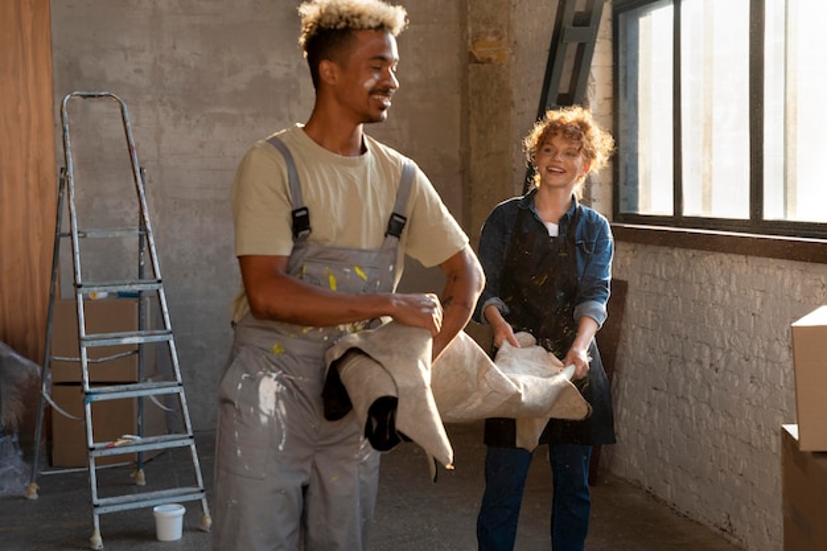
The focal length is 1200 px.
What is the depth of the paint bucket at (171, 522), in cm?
485.5
